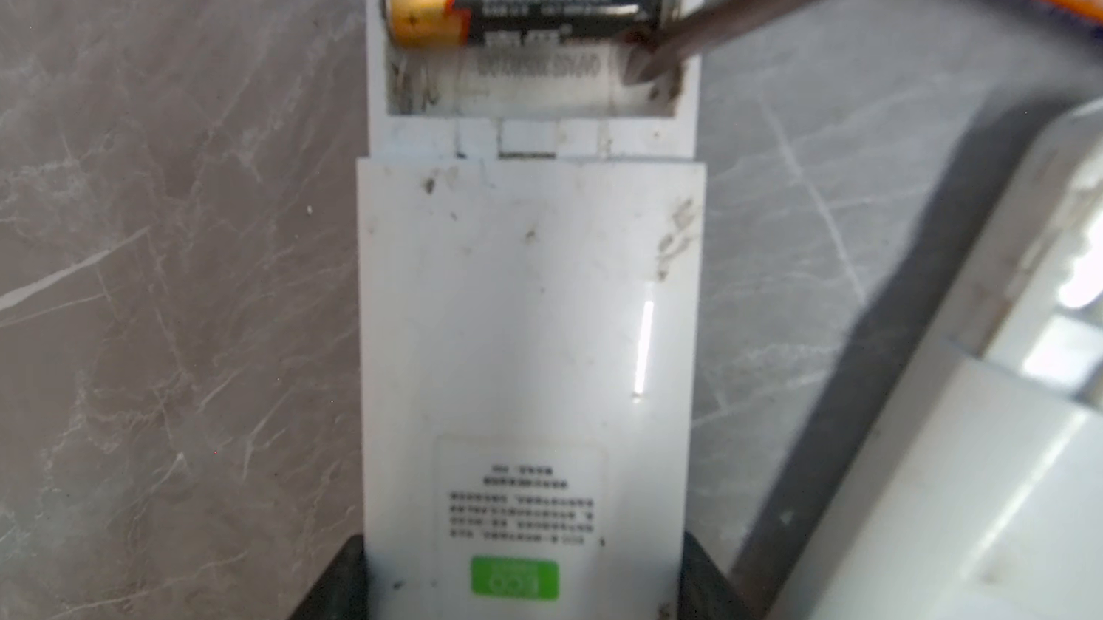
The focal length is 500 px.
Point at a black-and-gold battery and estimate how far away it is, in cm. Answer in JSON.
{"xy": [446, 5], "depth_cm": 7.6}
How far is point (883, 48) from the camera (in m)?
0.075
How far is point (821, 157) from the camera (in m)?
0.080
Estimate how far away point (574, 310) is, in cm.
7.7
